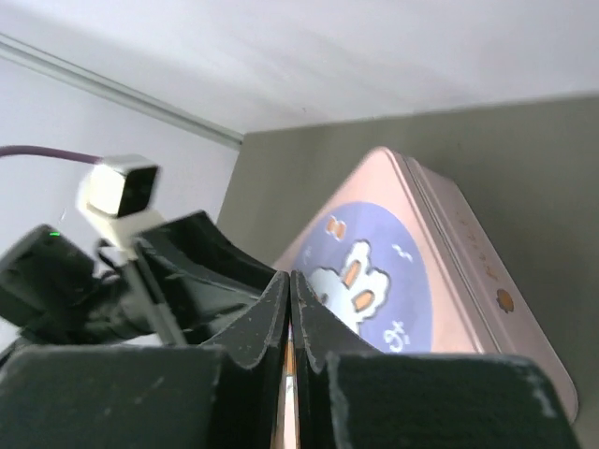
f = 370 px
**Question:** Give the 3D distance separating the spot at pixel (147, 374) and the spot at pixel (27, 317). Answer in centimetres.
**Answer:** 32.7 cm

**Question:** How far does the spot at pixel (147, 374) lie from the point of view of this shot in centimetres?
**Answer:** 3.2 cm

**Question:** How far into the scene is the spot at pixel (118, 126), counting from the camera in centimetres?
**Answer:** 65.3 cm

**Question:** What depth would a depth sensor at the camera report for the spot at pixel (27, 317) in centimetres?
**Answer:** 28.4 cm

